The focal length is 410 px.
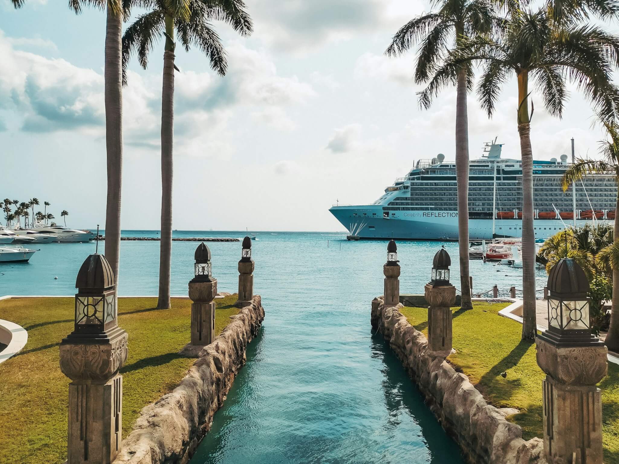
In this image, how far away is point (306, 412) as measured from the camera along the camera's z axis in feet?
22.7

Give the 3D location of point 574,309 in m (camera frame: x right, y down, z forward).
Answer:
(2.26, 0.66, 3.46)

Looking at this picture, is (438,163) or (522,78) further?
(438,163)

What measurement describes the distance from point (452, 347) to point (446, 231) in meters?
70.6

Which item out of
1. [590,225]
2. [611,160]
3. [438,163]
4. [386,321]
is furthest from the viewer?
[438,163]

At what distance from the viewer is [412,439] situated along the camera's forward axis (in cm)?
600

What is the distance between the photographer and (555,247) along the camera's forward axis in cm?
1225

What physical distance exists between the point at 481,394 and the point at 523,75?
706cm

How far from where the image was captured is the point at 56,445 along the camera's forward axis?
4045mm

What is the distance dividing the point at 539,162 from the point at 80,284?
81.0 meters

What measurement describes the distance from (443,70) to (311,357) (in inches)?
320

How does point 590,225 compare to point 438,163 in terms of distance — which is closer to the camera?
point 590,225

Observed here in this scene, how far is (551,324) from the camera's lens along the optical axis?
11.7 ft

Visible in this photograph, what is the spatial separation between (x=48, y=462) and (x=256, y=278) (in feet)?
87.0

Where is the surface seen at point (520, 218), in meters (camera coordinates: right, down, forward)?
(34.54, -2.21, 66.39)

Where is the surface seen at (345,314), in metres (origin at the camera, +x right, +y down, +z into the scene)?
(1.46, 3.35, 16.36)

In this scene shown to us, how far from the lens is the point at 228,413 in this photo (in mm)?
6850

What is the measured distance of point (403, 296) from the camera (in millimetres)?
14837

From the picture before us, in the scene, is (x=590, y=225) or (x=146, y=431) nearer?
(x=146, y=431)

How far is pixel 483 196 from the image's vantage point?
7076 cm

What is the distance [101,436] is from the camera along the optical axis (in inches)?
141

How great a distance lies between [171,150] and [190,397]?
821 cm

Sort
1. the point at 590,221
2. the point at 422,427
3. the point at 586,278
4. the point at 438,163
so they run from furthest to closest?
1. the point at 438,163
2. the point at 590,221
3. the point at 422,427
4. the point at 586,278
